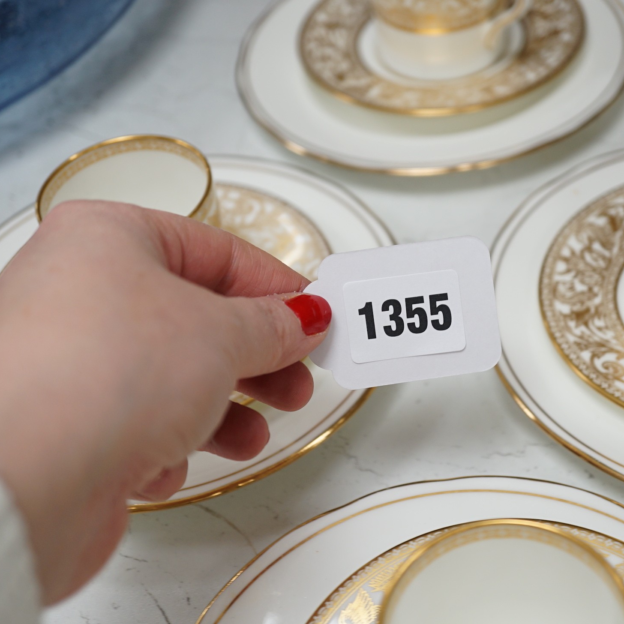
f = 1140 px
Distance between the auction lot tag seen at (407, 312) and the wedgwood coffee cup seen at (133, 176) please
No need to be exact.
14 cm
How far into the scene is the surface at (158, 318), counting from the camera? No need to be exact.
25 cm
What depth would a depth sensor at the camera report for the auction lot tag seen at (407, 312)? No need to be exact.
29 cm
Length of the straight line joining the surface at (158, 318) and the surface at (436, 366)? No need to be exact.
8 cm
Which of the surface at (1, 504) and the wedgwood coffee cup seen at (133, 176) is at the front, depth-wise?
the surface at (1, 504)
